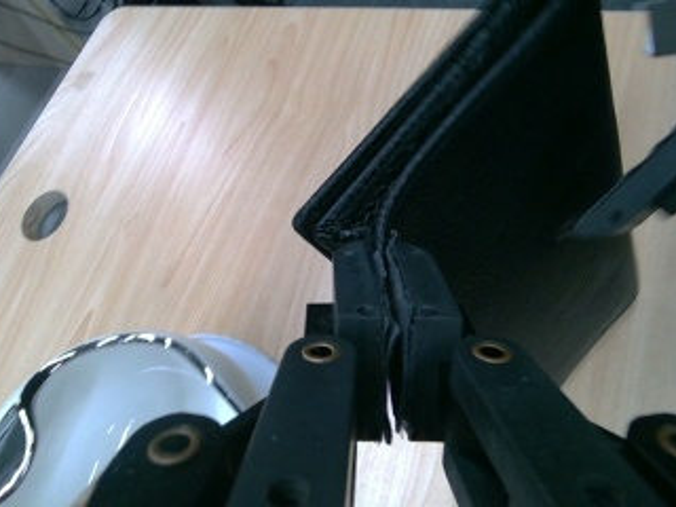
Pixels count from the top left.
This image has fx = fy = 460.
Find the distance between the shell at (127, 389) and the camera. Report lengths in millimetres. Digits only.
232
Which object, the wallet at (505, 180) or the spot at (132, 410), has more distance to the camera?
spot at (132, 410)
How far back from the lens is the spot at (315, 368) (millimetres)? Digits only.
67
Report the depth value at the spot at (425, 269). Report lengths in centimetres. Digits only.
9.0
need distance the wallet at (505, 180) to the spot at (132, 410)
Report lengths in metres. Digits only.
0.218
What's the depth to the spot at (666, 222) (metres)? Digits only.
0.257
